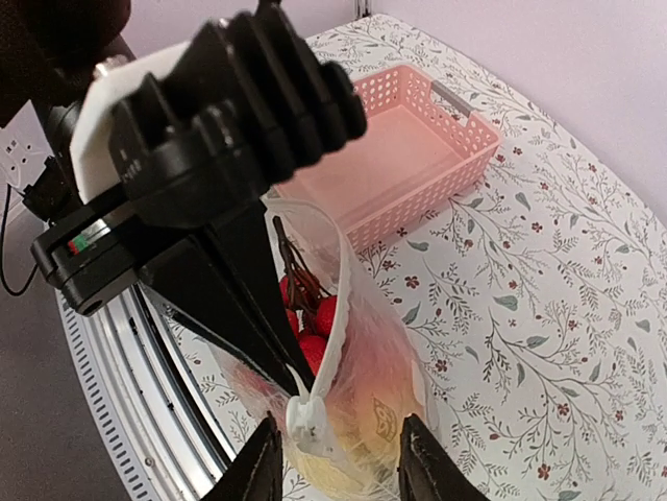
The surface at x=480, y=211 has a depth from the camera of 45 centimetres.
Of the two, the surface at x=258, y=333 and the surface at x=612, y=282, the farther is the surface at x=612, y=282.
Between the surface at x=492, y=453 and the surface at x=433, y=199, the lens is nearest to the surface at x=492, y=453.
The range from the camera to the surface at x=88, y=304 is 9 centimetres.
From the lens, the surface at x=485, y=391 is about 34 centimetres away.
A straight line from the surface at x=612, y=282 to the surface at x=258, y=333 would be 49 centimetres long.
